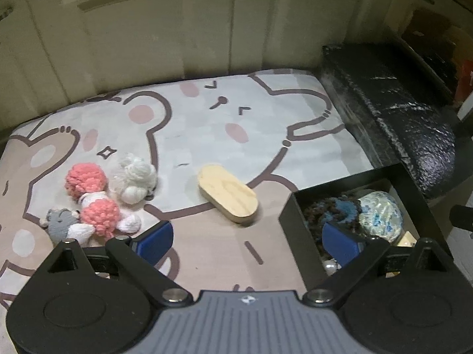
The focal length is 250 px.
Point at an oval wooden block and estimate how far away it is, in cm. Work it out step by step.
Location: (228, 194)
Edge pixels: (198, 171), (255, 216)
Size in the image = √((255 - 198)² + (216 - 171)²) = 73 px
True size ≈ 9.5 cm
Depth = focal length × true size / size in the image = 250 × 9.5 / 73 = 32.5 cm
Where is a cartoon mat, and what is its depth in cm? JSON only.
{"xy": [215, 123], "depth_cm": 39.4}
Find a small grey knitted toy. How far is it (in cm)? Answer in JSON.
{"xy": [58, 221], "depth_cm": 24.4}
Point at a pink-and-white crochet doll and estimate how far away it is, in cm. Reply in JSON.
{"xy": [93, 199], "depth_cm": 27.0}
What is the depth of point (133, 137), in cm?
36.0
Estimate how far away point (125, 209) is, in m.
0.29
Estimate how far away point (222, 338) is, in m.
0.04
